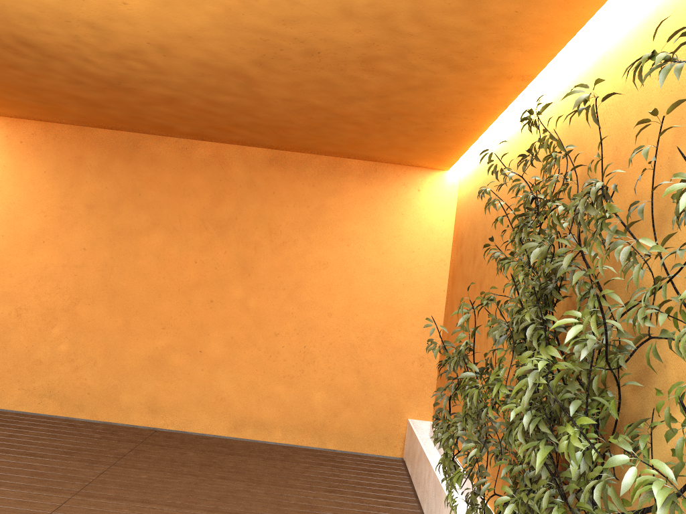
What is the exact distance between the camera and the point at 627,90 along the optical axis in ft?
8.21

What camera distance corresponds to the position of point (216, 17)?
3153 millimetres

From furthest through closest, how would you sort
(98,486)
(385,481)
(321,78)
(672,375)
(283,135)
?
(283,135) → (385,481) → (98,486) → (321,78) → (672,375)

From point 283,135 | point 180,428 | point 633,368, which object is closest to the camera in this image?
point 633,368

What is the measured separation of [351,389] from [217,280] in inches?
70.2

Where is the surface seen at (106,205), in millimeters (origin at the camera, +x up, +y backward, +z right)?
(541, -6185, -2465)

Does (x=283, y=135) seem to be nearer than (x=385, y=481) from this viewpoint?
No

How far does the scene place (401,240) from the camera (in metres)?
6.18

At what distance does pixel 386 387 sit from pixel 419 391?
340mm

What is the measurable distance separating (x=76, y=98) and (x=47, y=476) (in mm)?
3082

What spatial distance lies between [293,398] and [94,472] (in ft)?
6.81

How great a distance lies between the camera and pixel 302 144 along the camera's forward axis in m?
5.85

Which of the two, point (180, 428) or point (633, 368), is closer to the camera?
point (633, 368)

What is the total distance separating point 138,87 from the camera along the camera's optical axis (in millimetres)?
4585

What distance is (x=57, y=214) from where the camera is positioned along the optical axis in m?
6.18

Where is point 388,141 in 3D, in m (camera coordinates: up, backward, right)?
(1.03, -5.31, 0.40)

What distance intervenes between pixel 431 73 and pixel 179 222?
3.51 metres

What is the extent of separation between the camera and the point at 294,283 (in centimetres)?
615

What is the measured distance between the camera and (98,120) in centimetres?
585

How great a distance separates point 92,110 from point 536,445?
508cm

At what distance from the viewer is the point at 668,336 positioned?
1625mm

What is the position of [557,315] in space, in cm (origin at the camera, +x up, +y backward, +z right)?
(-29, -299, 108)

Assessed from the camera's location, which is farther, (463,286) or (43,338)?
(43,338)
